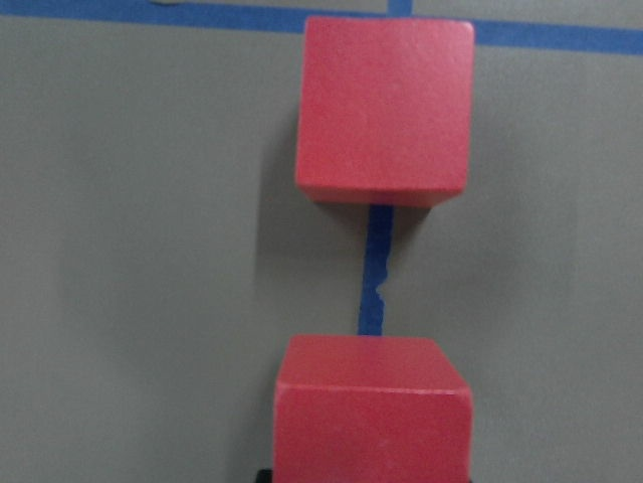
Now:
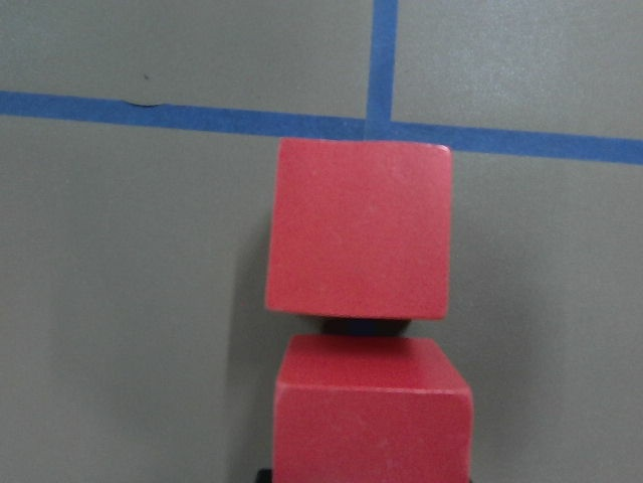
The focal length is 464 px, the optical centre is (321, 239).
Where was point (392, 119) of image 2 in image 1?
[413, 12]
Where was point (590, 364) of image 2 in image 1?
[598, 252]
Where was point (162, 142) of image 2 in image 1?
[185, 41]
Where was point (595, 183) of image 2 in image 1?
[614, 77]
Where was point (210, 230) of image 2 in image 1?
[235, 128]
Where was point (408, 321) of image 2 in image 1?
[426, 213]
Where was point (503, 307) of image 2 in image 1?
[518, 199]
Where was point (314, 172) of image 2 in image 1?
[340, 51]
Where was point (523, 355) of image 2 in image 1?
[535, 244]
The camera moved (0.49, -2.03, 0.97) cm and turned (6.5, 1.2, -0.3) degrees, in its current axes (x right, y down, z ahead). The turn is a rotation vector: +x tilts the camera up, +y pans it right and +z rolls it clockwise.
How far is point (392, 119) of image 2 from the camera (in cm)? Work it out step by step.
Same point in image 1: (413, 12)
Lens distortion: small
With the camera's turn undone = (413, 12) rotated by (-6.5, -1.2, 0.3) degrees = (400, 75)
Parallax in y = 75 - 119 = -44 px
Pixels from centre = 75 - 239 = -164 px
Depth = (focal length · move down - pixels from centre · move ahead) / parallax = (464 · (-2.03) - (-164) · 0.97) / (-44) = (-941.92 - (-159.08)) / (-44) = -782.84 / (-44) = 17.8 cm
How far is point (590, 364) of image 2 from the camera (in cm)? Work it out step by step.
Same point in image 1: (598, 252)
Lens distortion: small
With the camera's turn undone = (598, 252) rotated by (-6.5, -1.2, 0.3) degrees = (587, 306)
Parallax in y = 306 - 364 = -58 px
Pixels from centre = 306 - 239 = 67 px
Depth = (focal length · move down - pixels from centre · move ahead) / parallax = (464 · (-2.03) - 67 · 0.97) / (-58) = (-941.92 - 64.99) / (-58) = -1006.91 / (-58) = 17.4 cm
